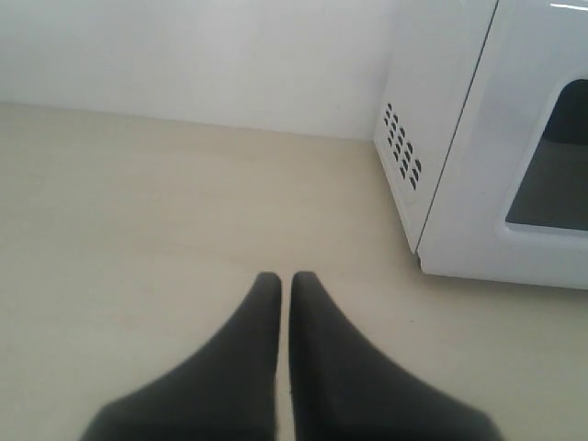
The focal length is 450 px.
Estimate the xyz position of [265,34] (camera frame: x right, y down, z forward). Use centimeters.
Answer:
(-3.4, -20.9, 57.2)

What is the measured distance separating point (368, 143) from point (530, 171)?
0.337m

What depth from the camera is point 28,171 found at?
1.668ft

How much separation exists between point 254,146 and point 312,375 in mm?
560

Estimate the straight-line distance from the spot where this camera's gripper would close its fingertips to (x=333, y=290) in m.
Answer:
0.281

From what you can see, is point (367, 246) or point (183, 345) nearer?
point (183, 345)

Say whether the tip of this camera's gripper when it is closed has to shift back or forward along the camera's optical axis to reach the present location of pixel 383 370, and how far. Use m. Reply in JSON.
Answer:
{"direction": "back", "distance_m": 0.050}

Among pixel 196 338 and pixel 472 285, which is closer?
pixel 196 338

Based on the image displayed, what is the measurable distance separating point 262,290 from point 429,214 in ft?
1.029

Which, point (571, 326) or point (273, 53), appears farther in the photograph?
point (273, 53)

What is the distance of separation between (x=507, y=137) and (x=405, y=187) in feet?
0.482

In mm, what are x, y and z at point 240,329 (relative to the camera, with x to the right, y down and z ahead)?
(-10, 24, 85)

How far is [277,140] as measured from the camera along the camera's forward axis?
64.9cm

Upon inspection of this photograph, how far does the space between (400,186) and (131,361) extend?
1.016 feet

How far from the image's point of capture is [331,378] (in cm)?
6.7

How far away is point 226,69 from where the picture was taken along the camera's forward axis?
59.8 centimetres

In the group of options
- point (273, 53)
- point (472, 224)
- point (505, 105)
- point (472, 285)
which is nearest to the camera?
point (505, 105)

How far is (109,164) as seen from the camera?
1.774 feet

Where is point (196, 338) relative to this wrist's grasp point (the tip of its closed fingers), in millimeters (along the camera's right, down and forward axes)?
(-73, 71, 218)

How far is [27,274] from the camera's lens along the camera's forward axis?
376mm

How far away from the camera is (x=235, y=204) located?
19.55 inches

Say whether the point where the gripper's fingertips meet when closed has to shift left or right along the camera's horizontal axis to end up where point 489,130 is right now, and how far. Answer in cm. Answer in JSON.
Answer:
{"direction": "right", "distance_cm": 13.9}

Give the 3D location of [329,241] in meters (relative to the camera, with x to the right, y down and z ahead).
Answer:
(0.038, 0.041, 0.455)

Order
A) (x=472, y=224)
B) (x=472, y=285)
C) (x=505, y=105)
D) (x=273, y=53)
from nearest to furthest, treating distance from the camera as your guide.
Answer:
(x=505, y=105)
(x=472, y=224)
(x=472, y=285)
(x=273, y=53)

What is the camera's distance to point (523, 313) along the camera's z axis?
38.9 cm

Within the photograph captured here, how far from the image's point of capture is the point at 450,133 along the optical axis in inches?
14.50

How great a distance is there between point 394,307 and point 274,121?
0.344 meters
